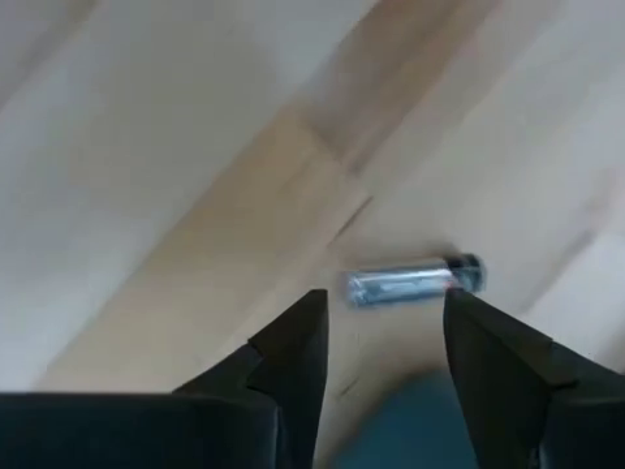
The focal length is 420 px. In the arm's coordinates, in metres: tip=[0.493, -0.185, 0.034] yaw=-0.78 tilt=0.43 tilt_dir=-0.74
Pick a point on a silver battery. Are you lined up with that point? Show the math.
Silver battery: at (410, 282)
Where the gripper would land: (338, 268)
Error right in the image ≈ 0.024 m
Error up in the image ≈ -0.007 m
Image right, in the arm's axes = (cos(yaw), sin(yaw)) = (cos(-0.78), sin(-0.78)) = (0.711, -0.703)
Image up, in the arm's axes = (-sin(yaw), cos(yaw)) = (0.703, 0.711)
Move = error right × image right + error up × image up = 0.024 × (0.711, -0.703) + (-0.007) × (0.703, 0.711) = (0.012, -0.022) m
Target = tip + move = (0.493, -0.185) + (0.012, -0.022) = (0.505, -0.207) m
Distance to move = √(0.012² + (-0.022)²) = 0.025 m
Lined up (within 0.02 m)? 0.025 ≥ 0.02, so no
